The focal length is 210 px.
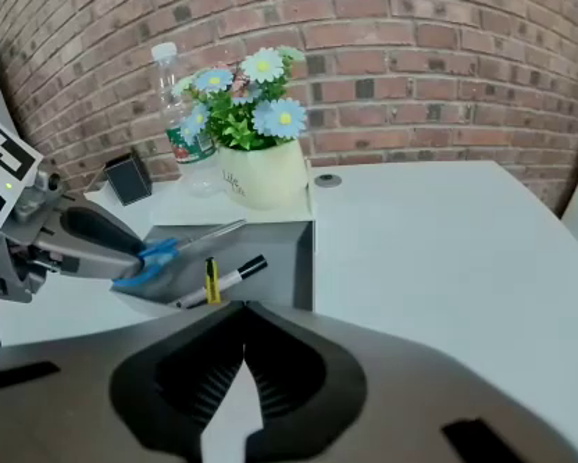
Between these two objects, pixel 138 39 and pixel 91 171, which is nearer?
pixel 138 39

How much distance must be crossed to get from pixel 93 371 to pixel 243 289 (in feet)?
0.747

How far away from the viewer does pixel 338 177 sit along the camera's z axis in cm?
45.2

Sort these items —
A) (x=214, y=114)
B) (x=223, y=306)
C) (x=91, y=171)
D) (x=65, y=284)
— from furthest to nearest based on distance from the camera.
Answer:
(x=91, y=171) > (x=65, y=284) > (x=214, y=114) > (x=223, y=306)

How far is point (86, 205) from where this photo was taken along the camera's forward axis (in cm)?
16.4

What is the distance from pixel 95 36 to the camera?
9.67 inches

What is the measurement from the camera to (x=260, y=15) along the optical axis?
0.936 ft

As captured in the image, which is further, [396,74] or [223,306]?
[396,74]

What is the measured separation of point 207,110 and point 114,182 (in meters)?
0.422

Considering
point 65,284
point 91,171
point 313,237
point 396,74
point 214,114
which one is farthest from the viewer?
point 91,171

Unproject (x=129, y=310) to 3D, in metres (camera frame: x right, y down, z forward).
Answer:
(-0.221, 0.123, 0.243)

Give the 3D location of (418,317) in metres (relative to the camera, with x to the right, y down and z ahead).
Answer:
(0.148, 0.099, 0.222)

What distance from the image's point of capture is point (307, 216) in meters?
0.256

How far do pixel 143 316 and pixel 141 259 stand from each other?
0.118m

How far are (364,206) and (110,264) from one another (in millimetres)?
379

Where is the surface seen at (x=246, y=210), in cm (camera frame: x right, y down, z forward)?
(-5.6, -2.7, 27.3)

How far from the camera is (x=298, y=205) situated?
0.885 feet

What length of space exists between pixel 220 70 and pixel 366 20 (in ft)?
1.233

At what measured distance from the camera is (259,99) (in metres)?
0.181

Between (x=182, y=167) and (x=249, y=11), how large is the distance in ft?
1.157

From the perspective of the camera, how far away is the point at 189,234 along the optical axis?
0.310 metres

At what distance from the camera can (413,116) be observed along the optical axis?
42.4 centimetres

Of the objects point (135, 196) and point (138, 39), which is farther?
point (135, 196)
